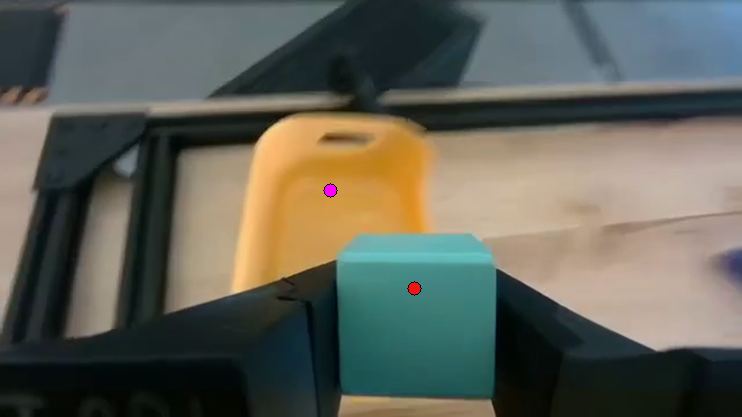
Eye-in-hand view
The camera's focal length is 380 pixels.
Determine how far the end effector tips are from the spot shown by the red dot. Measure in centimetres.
~3.3 centimeters
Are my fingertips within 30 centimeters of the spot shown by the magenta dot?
yes
